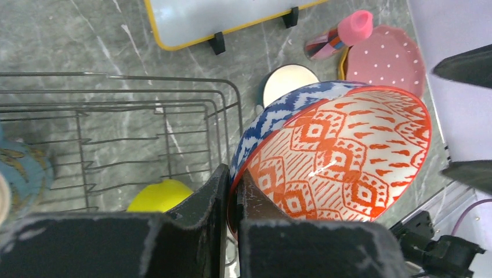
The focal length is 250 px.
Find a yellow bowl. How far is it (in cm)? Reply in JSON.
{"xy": [161, 196], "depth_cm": 30.0}
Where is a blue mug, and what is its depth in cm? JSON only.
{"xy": [26, 168], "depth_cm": 24.8}
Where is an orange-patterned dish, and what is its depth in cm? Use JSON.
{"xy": [333, 167], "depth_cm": 18.0}
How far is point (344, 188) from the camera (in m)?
0.179
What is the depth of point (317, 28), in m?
0.483
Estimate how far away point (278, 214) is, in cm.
7.8
